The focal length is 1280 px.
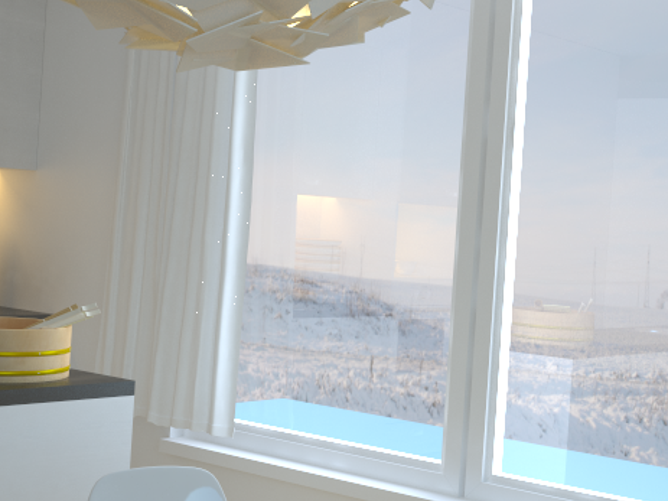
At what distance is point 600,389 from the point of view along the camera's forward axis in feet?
12.6

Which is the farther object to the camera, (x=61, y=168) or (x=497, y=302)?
(x=61, y=168)

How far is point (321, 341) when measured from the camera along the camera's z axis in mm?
4629

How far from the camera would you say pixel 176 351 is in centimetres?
485

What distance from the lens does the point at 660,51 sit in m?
3.73

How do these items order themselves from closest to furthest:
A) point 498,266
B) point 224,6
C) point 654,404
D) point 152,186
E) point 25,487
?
1. point 224,6
2. point 25,487
3. point 654,404
4. point 498,266
5. point 152,186

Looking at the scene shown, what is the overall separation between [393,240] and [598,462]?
1.08m

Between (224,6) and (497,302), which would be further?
(497,302)

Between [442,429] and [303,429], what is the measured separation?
2.10 feet

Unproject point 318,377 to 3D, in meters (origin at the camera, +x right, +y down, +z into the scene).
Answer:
(-0.05, 0.46, 4.63)

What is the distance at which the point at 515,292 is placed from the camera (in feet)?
13.3

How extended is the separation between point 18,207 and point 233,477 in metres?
1.71

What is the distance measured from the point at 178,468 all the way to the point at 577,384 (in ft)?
5.36

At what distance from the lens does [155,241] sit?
5.01m

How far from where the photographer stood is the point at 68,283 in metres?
5.48

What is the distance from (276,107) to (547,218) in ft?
4.23

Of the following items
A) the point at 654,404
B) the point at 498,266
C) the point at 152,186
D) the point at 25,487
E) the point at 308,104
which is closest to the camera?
the point at 25,487

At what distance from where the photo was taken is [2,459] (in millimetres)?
3270

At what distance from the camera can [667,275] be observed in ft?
12.1

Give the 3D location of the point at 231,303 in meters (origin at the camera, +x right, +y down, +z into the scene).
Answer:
(-0.37, 0.19, 4.73)

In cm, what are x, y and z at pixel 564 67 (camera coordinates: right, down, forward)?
(72, -58, 395)

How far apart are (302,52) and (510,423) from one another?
2757mm

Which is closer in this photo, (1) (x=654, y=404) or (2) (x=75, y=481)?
(2) (x=75, y=481)
